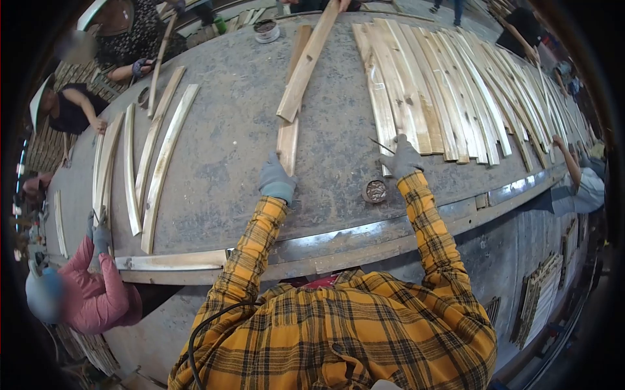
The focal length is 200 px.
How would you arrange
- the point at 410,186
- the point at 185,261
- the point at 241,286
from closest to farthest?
the point at 241,286 < the point at 410,186 < the point at 185,261

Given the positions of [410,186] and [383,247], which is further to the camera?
[383,247]

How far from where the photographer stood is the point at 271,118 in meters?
0.529

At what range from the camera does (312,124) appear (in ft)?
1.721

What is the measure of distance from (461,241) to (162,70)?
2172 mm

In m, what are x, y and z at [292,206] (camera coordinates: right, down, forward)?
(-0.057, 0.026, 0.508)

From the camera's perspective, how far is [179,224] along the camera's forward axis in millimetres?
508

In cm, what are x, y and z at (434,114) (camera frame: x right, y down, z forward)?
(36.5, -24.7, 49.3)

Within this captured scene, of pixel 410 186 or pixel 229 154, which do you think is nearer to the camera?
pixel 410 186

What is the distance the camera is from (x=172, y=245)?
0.497 m

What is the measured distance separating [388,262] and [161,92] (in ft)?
5.138

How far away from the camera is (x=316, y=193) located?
511 millimetres

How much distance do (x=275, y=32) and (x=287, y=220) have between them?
0.645 metres

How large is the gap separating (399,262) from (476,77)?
4.049ft

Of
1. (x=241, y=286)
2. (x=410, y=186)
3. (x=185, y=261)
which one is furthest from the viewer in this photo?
(x=185, y=261)

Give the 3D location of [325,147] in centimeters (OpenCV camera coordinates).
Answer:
(2.8, -12.9, 52.1)

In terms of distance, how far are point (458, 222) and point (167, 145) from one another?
0.952 meters

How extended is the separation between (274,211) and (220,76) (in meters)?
0.533

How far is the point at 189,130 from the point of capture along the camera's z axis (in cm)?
53.3

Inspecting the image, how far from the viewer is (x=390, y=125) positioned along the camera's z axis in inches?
19.26

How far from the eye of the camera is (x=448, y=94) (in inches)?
19.49

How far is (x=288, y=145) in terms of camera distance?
499 millimetres
